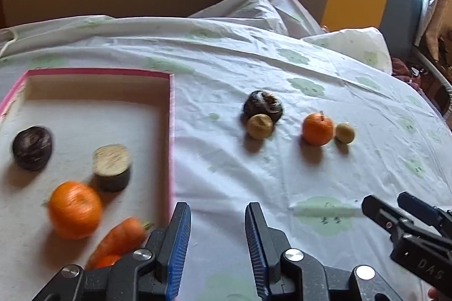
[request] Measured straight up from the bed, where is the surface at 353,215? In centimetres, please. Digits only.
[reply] 0.0
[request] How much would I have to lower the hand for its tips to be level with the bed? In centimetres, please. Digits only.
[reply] 5.9
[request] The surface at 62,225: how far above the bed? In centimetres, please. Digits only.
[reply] 3.3
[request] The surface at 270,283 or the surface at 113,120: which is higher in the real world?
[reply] surface at 270,283
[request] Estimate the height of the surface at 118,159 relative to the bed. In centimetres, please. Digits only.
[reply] 2.7
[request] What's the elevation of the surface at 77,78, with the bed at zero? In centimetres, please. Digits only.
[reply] 2.2
